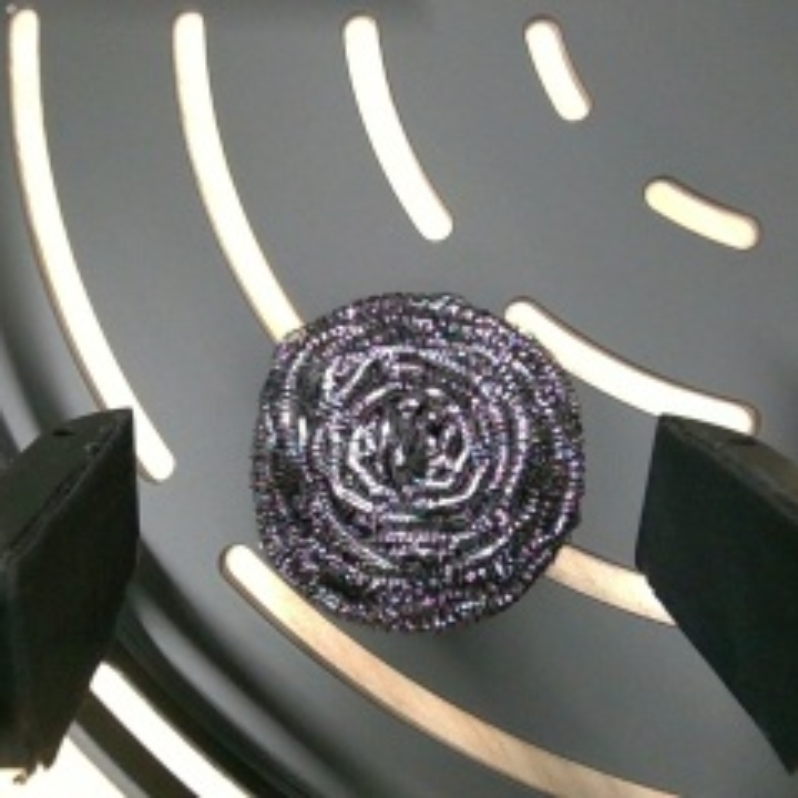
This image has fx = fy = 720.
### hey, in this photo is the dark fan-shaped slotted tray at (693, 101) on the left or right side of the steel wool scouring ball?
Right

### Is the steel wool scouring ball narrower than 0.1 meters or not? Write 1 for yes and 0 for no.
1

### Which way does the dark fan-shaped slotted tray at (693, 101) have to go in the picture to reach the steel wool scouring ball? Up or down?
Down

